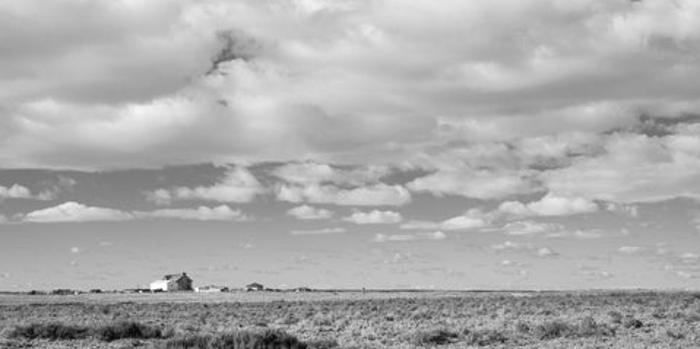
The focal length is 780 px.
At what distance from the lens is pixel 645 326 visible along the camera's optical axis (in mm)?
36593

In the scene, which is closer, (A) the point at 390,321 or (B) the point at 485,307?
(A) the point at 390,321

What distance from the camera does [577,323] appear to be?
35.3 m

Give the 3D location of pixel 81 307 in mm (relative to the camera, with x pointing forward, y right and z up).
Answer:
(65384, -22586, -11172)

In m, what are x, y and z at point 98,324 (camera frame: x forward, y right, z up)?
(32.36, -10.45, -6.26)

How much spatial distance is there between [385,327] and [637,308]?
25.0m

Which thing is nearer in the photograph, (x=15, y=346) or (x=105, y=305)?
(x=15, y=346)

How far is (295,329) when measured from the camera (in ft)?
120

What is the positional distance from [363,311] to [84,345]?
97.1 ft

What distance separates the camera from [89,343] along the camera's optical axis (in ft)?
90.9

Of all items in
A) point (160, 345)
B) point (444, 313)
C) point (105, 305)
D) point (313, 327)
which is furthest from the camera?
point (105, 305)

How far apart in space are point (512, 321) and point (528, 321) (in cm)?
138

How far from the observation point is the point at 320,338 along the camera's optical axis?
102 feet

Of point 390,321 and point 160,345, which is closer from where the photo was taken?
point 160,345

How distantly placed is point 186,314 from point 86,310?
11442 mm

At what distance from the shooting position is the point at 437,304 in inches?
2685

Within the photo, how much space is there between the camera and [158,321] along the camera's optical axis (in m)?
43.8

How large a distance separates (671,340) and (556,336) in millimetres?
4361

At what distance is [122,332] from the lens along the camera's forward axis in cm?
3006

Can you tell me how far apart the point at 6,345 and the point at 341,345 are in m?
11.5

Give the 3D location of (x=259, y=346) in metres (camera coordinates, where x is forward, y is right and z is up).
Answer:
(22.94, -2.66, -5.07)

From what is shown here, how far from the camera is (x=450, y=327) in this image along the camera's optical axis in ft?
116

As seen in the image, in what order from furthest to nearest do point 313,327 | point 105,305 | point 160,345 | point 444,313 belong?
point 105,305
point 444,313
point 313,327
point 160,345
